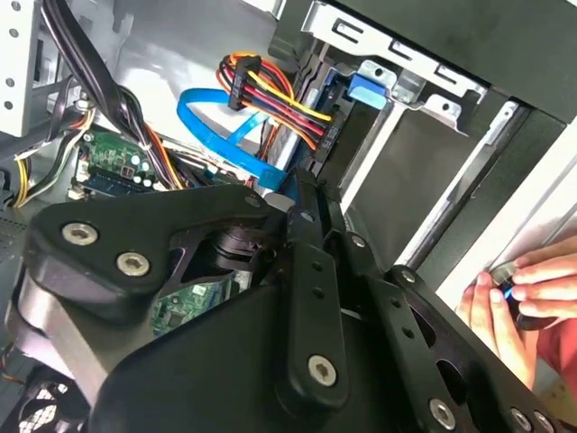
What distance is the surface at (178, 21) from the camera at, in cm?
approximately 28.2 cm
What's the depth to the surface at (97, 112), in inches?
approximately 11.9 in
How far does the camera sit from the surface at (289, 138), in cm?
approximately 18.2 cm
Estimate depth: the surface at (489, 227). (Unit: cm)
approximately 38.5 cm
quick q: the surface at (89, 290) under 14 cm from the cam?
yes
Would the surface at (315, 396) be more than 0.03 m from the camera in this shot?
yes
